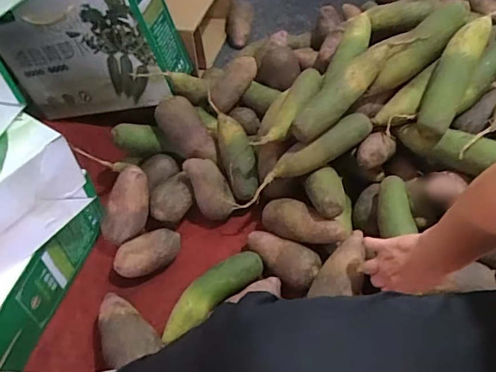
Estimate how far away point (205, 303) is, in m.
0.672
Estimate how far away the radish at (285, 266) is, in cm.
72.4
